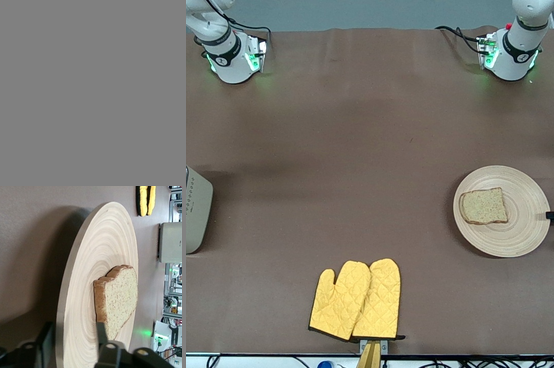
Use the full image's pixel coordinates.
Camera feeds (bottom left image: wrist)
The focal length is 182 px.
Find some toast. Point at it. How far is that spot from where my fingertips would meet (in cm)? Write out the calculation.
Where the fingertips would meet: at (74, 339), depth ~ 16.4 cm
Toast: at (117, 299), depth ~ 31.7 cm
Ahead = object depth - fingertip depth = 31.7 - 16.4 = 15.3 cm
Right of the fingertips ~ 6.4 cm
Down from the fingertips ~ -1.2 cm
Total distance = sqrt(ahead**2 + right**2 + down**2) = sqrt(15.3**2 + 6.4**2 + (-1.2)**2) = 16.6 cm
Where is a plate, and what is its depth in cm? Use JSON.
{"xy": [89, 297], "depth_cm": 26.8}
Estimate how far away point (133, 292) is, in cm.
38.2
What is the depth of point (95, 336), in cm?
29.3
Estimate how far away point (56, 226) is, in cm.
21.2
